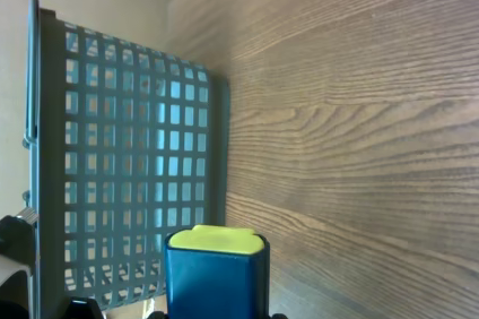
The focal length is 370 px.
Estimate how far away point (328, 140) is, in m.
0.393
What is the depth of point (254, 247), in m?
0.084
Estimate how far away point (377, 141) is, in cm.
33.9
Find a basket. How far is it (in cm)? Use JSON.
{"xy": [125, 137], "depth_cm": 47.8}
